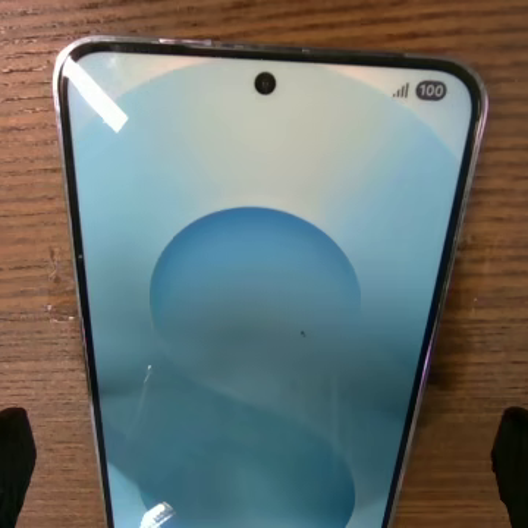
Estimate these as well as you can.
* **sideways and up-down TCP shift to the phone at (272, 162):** right: 0.2 cm, then up: 5.1 cm
